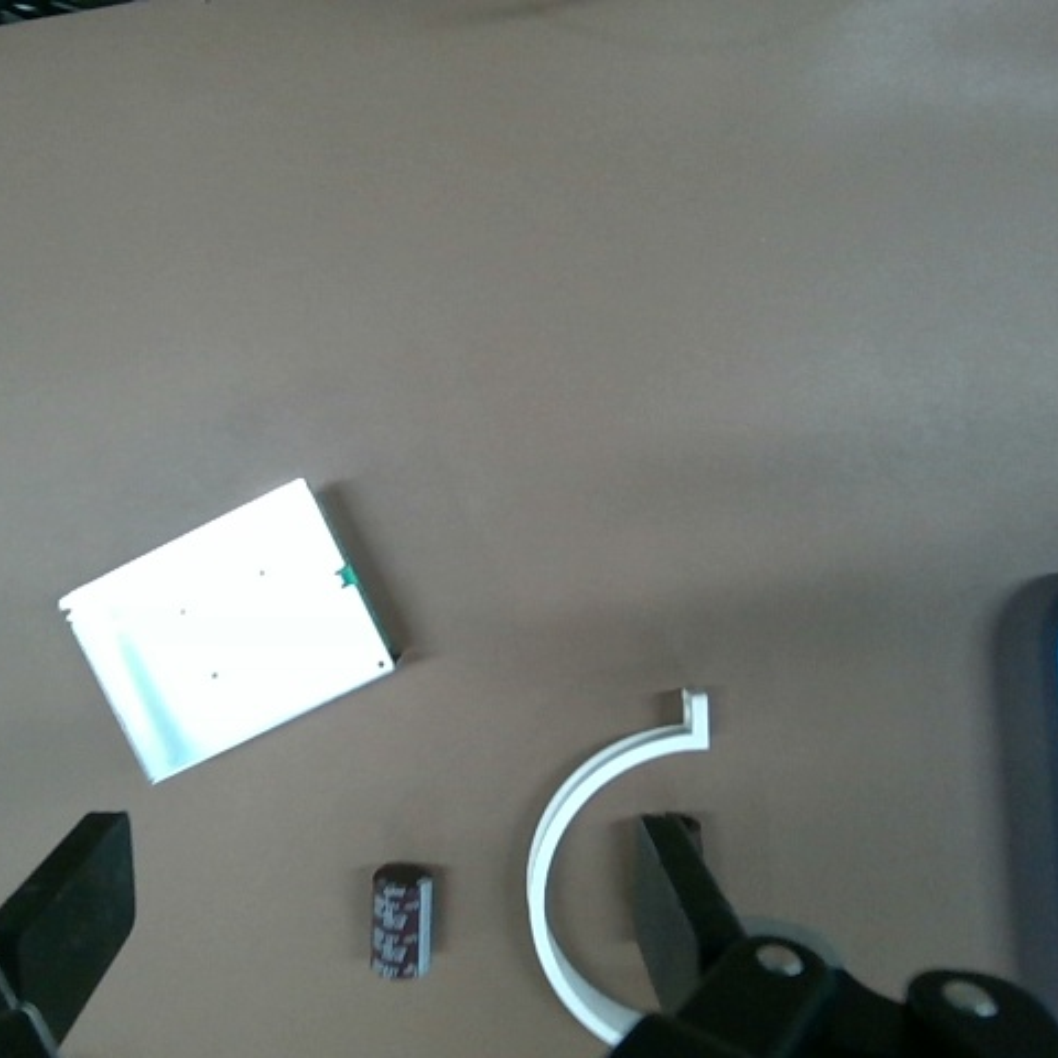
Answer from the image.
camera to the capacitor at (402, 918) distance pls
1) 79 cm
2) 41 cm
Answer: 2) 41 cm
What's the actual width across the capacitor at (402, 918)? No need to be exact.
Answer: 3 cm
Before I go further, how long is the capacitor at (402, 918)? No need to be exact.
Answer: 5 cm
